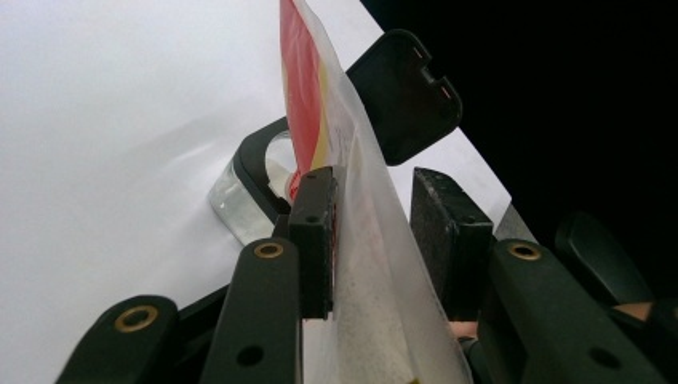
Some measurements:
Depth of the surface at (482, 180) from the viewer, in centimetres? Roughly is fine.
46 cm

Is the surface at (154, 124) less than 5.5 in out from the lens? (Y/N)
N

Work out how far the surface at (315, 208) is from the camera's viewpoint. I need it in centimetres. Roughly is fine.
9 cm

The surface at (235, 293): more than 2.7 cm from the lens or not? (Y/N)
Y

